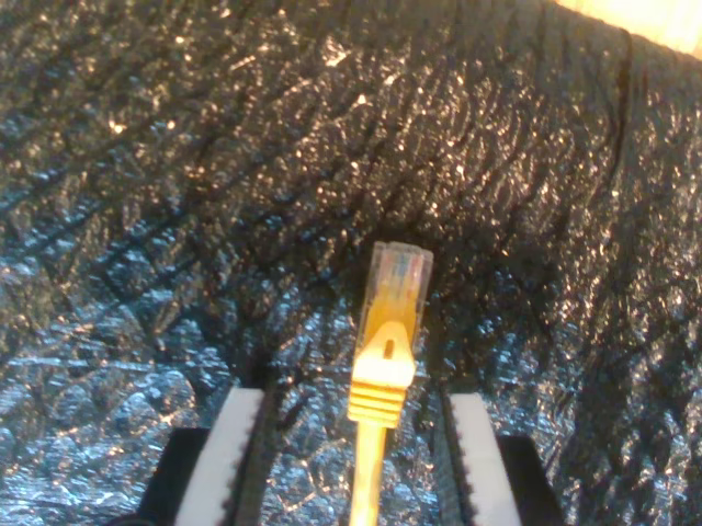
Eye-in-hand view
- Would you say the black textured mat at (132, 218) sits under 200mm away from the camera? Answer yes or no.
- Yes
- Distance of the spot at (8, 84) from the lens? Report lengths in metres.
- 0.125m
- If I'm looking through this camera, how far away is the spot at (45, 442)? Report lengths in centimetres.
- 14.2cm
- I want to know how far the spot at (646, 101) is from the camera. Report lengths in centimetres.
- 14.5cm
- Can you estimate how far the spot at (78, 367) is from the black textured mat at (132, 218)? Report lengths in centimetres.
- 3.3cm
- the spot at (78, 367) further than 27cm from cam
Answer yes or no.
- No
